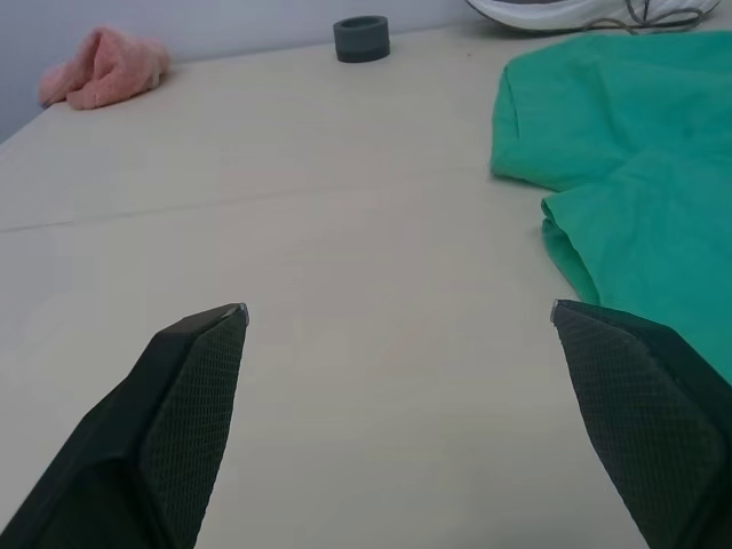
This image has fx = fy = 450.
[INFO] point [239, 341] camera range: 3.9 in
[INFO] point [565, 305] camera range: 3.8 in
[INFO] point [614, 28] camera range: 19.8 in
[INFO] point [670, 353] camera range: 2.7 in
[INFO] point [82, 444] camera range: 2.3 in
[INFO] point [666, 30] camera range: 19.5 in
